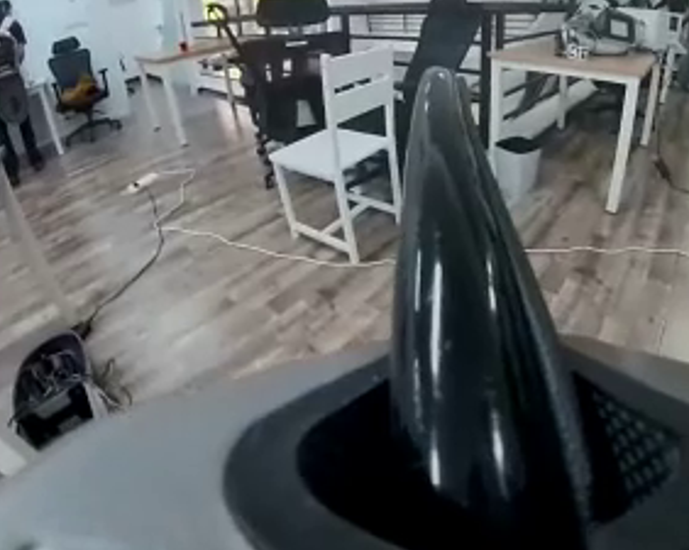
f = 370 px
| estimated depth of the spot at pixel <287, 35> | 1.51 m |
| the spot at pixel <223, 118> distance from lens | 3.75 m |
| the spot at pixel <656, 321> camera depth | 1.03 m |
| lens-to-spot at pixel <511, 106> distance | 2.26 m |
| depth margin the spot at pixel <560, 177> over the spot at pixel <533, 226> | 0.28 m |
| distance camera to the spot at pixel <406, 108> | 1.87 m |
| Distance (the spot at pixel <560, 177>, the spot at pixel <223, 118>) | 3.35 m |
